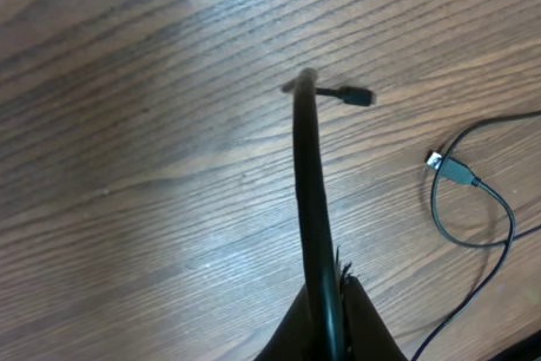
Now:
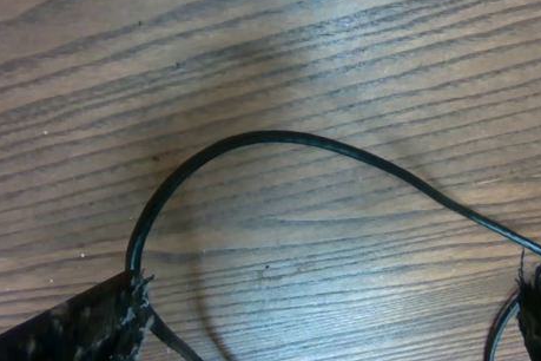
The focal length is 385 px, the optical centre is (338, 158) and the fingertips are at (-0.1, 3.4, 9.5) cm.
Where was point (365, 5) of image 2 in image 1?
out of view
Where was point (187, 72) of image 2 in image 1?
[157, 42]
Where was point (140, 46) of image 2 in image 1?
[116, 27]
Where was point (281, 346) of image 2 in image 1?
[264, 229]
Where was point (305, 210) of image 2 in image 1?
[263, 129]
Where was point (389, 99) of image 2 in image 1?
[309, 39]
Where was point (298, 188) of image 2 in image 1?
[255, 114]
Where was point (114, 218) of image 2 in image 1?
[124, 161]
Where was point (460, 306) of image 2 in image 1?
[383, 178]
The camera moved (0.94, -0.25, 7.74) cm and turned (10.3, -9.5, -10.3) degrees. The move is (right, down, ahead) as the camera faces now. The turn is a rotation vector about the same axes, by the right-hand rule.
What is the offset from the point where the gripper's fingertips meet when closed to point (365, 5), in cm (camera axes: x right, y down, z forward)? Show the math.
Same point in image 1: out of view, so can't triangulate
Depth by eye: about 17.1 cm
Right of the camera = (x - centre x) * depth / focal length = (365 - 338) * 17.1 / 385 = 1.2 cm
Down from the camera = (y - centre y) * depth / focal length = (5 - 158) * 17.1 / 385 = -6.8 cm
From the fingertips = (right, down, depth) - fingertips = (1.2, -6.8, 17.1) - (-0.1, 3.4, 9.5) = (1.3, -10.2, 7.6) cm
If I closed now, would that point be between the fingertips? no
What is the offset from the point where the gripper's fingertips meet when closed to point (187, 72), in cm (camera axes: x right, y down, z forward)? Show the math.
Same point in image 1: (157, 42)
Lens distortion: small
With the camera's turn undone = (157, 42) rotated by (-10.3, 9.5, 10.3) degrees = (250, 97)
Disparity in x = 250 - 187 = 63 px
Pixels from centre = 250 - 338 = -88 px
Depth = (focal length * move right - pixels from centre * move ahead) / disparity = (385 * 0.94 - (-88) * 7.74) / 63 = (361.9 - (-681.12)) / 63 = 1043.02 / 63 = 16.6 cm
Right of the camera = (x - centre x) * depth / focal length = (187 - 338) * 16.6 / 385 = -6.5 cm
Down from the camera = (y - centre y) * depth / focal length = (72 - 158) * 16.6 / 385 = -3.7 cm
From the fingertips = (right, down, depth) - fingertips = (-6.5, -3.7, 16.6) - (-0.1, 3.4, 9.5) = (-6.4, -7.1, 7.1) cm
If I closed now, would that point be between the fingertips? no
